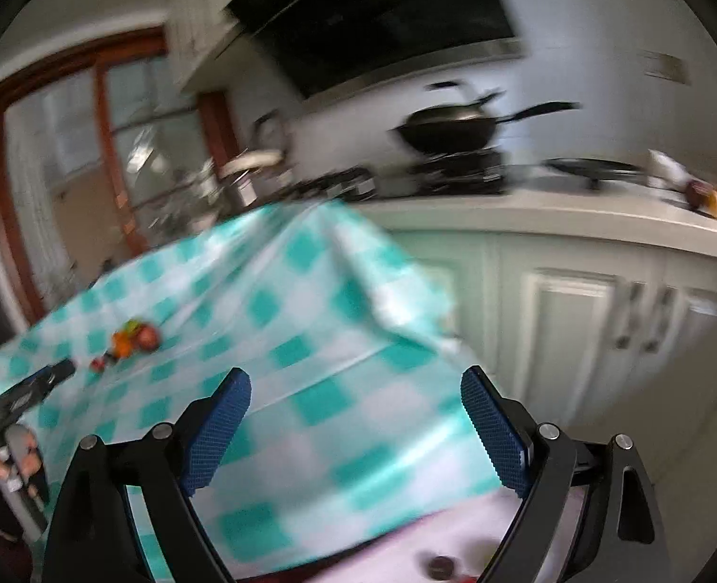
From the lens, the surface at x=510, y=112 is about 66.6 centimeters away.
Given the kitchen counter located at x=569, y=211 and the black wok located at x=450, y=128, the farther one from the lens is the black wok.
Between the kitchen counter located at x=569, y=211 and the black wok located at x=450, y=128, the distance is 36.8 centimeters.
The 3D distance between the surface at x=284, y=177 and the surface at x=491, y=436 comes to 131.8 centimeters.
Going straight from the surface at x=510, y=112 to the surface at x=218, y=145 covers 162.1 centimeters.
